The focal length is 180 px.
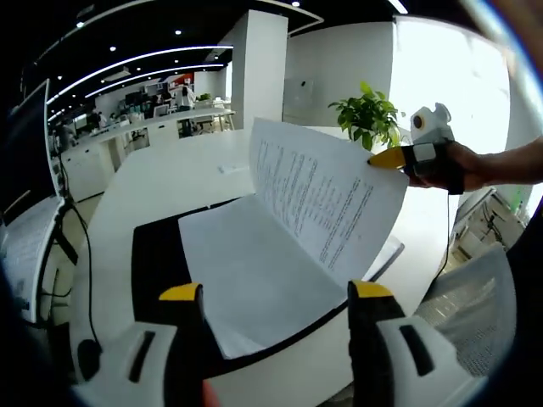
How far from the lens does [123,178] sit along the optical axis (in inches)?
19.44

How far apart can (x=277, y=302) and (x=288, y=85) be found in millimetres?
3960

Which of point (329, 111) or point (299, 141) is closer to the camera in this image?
point (299, 141)

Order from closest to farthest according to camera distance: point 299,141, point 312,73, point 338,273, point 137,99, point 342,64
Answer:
point 338,273, point 299,141, point 342,64, point 312,73, point 137,99

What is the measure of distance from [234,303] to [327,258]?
5.79 inches

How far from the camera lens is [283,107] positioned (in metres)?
3.491

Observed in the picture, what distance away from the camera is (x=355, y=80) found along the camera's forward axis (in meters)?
2.094

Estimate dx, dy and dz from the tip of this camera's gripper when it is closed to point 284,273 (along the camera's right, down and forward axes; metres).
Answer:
(0.011, 0.044, 0.133)

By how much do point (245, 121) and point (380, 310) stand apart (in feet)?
9.934

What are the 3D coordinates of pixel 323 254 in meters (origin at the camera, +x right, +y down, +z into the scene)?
(0.074, 0.078, 0.255)

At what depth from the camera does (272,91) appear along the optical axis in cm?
261.0

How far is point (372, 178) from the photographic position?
199 millimetres

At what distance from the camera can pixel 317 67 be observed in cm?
251.1

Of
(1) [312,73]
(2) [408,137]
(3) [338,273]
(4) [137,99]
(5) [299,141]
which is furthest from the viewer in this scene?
(4) [137,99]

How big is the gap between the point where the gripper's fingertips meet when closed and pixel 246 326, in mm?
120

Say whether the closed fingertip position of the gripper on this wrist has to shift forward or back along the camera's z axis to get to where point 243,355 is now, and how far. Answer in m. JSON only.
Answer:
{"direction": "forward", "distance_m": 0.032}

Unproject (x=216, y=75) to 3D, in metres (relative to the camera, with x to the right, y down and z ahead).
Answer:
(-2.225, -4.933, 5.323)

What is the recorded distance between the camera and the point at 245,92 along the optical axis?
2.405 m

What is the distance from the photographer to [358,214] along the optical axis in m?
0.212

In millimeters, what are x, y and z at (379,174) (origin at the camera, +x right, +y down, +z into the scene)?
(130, -36, 193)

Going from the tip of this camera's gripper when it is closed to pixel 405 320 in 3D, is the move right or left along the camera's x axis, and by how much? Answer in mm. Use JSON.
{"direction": "right", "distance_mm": 55}

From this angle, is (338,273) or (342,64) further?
(342,64)

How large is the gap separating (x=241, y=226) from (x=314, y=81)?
3.379 m

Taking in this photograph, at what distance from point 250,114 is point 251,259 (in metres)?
2.878

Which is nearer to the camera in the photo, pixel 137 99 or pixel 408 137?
pixel 408 137

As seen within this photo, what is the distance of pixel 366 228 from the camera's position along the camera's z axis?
20.4cm

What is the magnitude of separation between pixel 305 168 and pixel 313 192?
0.040 meters
